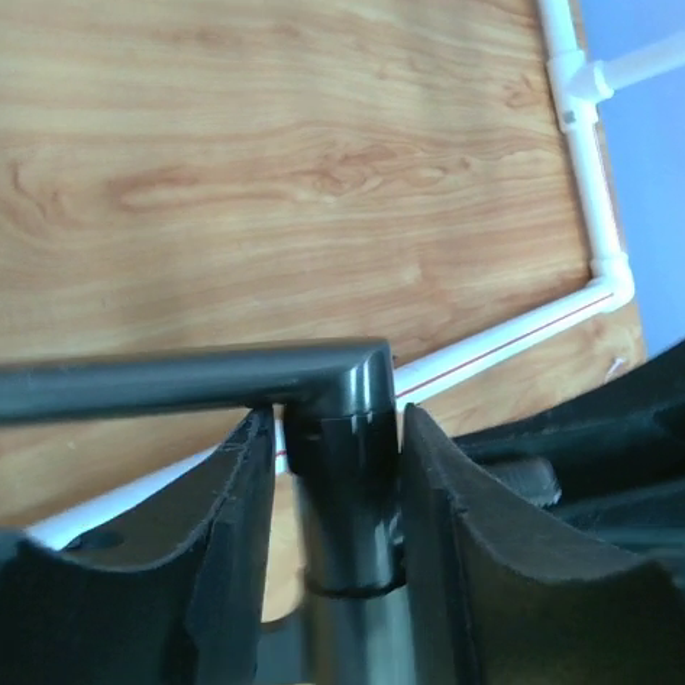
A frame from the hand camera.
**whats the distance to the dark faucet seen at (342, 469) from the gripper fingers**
1.5 centimeters

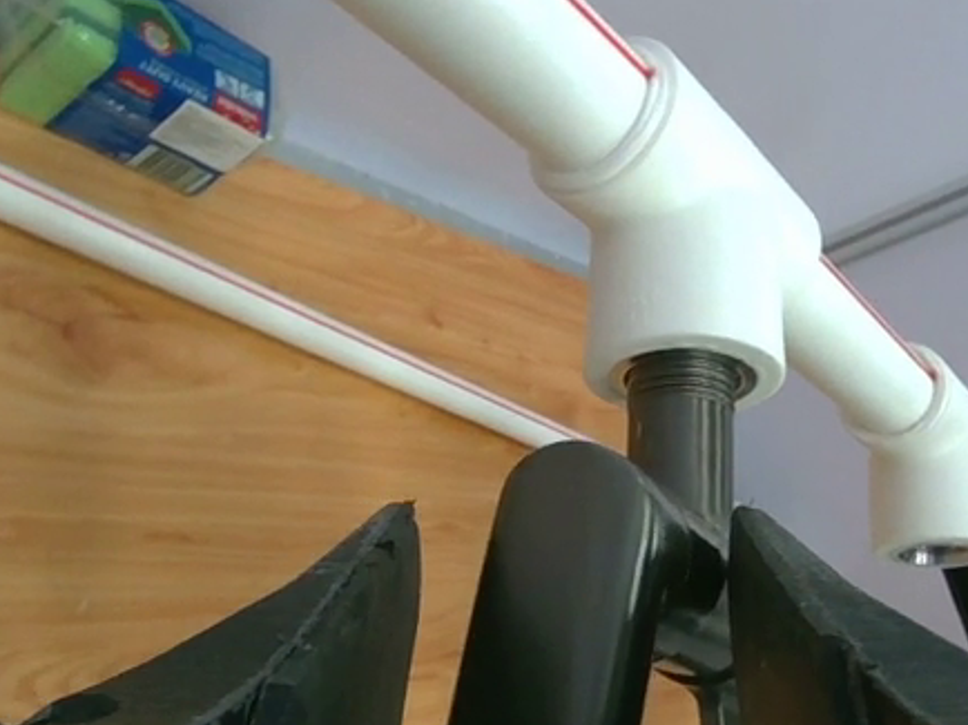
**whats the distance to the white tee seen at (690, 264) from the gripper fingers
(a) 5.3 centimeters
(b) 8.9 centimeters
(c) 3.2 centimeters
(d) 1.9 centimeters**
a

